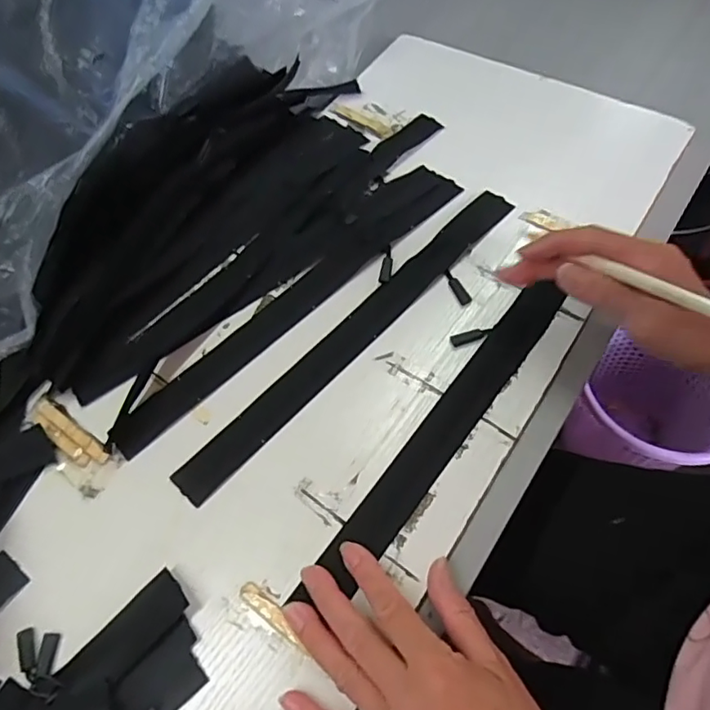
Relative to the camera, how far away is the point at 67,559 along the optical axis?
36.2cm

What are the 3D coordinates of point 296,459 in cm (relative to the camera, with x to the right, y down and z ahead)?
(-4.0, 7.2, 38.8)

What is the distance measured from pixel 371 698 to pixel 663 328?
27.3 centimetres

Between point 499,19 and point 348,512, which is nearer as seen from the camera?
point 348,512

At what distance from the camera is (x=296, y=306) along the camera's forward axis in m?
0.448

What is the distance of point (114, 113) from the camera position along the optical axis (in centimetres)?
41.1

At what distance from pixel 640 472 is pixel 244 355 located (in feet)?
1.162

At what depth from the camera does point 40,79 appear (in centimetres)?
44.7

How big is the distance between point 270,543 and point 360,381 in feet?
0.420

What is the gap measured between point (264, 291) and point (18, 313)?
181 mm

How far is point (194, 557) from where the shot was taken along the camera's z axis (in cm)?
35.8

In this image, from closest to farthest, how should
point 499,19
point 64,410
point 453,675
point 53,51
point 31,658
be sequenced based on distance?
point 453,675 < point 31,658 < point 64,410 < point 53,51 < point 499,19

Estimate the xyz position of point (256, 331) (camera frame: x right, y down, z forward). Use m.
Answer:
(-0.077, -0.019, 0.440)

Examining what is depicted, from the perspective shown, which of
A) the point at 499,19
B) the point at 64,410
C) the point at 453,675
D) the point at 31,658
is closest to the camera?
the point at 453,675

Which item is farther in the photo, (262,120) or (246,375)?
(262,120)

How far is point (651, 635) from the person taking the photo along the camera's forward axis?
46.4 centimetres

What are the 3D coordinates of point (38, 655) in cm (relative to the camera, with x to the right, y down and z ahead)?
(-18.8, 17.9, 33.1)

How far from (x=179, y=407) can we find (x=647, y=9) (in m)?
0.792

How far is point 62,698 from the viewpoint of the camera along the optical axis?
0.315 metres

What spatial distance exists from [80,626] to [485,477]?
26.9 centimetres

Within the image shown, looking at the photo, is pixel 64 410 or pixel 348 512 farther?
pixel 64 410

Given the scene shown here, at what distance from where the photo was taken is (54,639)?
337mm

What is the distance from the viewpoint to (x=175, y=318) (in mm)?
450
